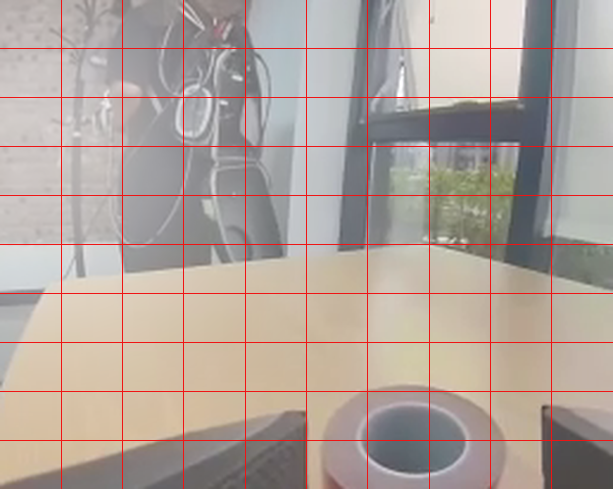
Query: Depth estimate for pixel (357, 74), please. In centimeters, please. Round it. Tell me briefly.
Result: Depth: 150 centimetres.
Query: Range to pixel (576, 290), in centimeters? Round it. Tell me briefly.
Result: Around 38 centimetres.
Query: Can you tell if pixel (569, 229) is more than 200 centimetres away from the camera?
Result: No.
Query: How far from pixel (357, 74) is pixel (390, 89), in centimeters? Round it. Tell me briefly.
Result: Looks like 17 centimetres.
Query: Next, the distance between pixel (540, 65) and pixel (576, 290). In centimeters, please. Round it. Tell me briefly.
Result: About 66 centimetres.
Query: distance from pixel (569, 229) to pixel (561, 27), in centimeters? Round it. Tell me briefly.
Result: About 55 centimetres apart.
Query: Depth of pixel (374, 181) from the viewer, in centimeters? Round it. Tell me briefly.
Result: Depth: 164 centimetres.
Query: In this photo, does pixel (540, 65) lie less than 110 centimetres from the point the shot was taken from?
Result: Yes.
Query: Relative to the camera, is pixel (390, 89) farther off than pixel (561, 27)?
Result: Yes.
